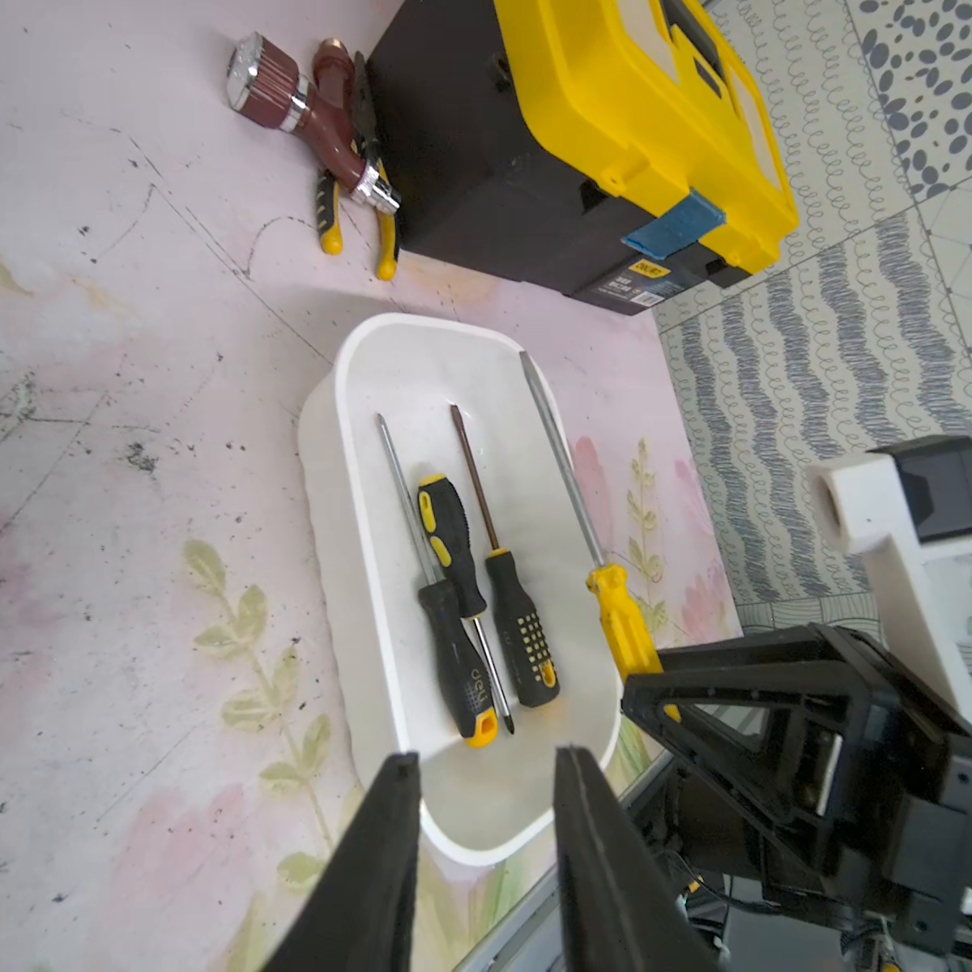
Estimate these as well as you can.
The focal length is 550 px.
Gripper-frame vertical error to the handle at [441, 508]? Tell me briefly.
It's 7.5 centimetres down.
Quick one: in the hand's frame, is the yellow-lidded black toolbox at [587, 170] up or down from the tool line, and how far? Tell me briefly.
Move 9.2 centimetres up.
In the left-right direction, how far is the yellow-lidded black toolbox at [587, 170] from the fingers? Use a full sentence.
For the fingers to line up with the yellow-lidded black toolbox, the hand should shift 5.8 centimetres to the right.
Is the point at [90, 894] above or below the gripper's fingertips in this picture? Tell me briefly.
The point at [90, 894] appears below the gripper's fingertips in the picture.
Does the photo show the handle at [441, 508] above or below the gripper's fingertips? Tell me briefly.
In the photo, the handle at [441, 508] is above the gripper's fingertips.
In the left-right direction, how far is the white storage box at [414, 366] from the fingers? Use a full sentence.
For the fingers to line up with the white storage box, the hand should shift 4.5 centimetres to the left.
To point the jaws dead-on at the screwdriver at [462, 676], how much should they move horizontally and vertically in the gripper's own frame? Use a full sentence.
The gripper should go 1.4 centimetres to the left and 14.3 centimetres down.
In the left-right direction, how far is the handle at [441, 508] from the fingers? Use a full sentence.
For the fingers to line up with the handle at [441, 508], the hand should shift 2.7 centimetres to the left.
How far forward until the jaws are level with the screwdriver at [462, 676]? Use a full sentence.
Only counting the approach direction, the screwdriver at [462, 676] is forward of the fingertip plane by 16.0 centimetres.
